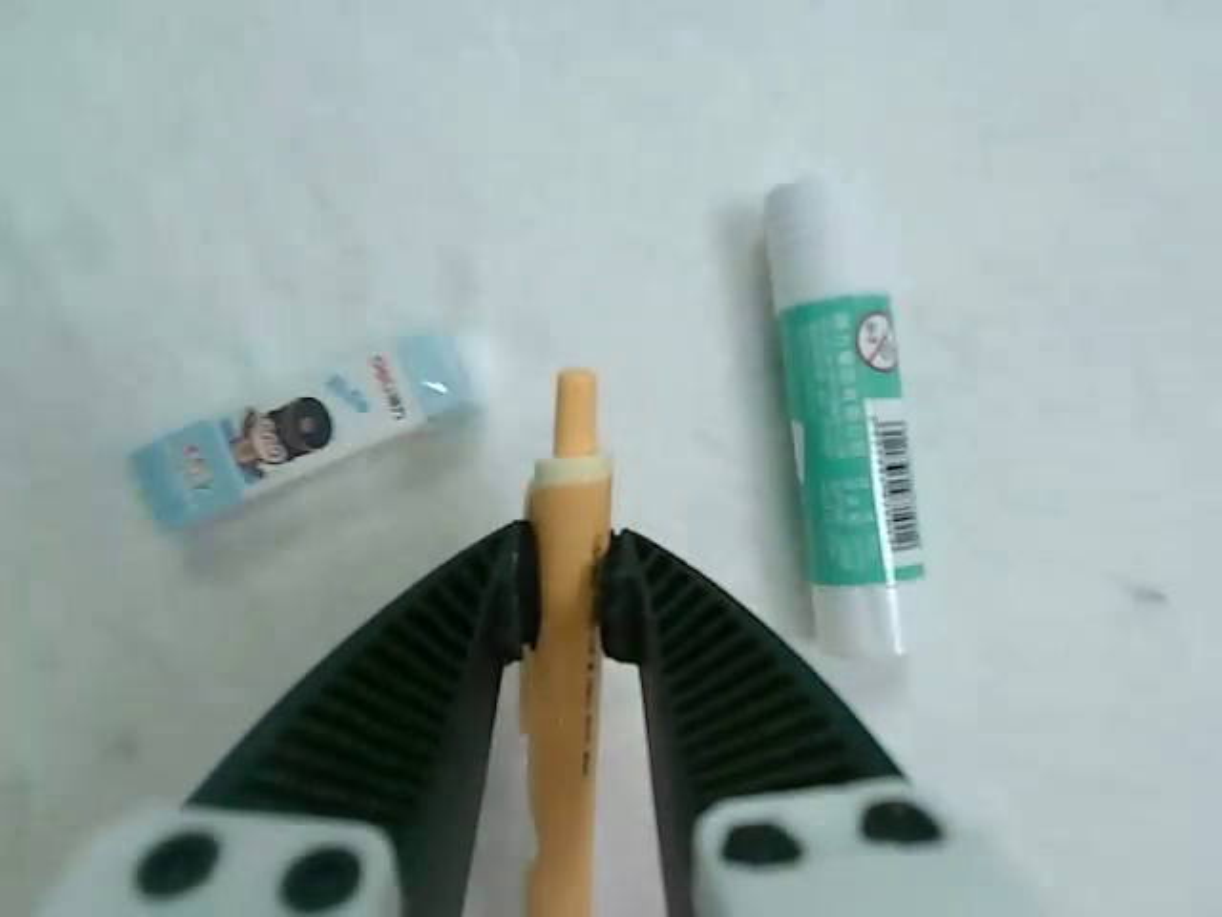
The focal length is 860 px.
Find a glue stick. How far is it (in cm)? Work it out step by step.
Location: (829, 285)
Opposite edges: (819, 180), (875, 656)
Apparent size = sqrt((875 - 819)^2 + (656 - 180)^2) = 479 px
Actual size ≈ 9.0 cm
Depth = focal length * actual size / apparent size = 860 * 9.0 / 479 = 16.2 cm
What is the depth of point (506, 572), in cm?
12.0
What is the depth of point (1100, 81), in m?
0.164
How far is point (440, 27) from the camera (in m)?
0.170
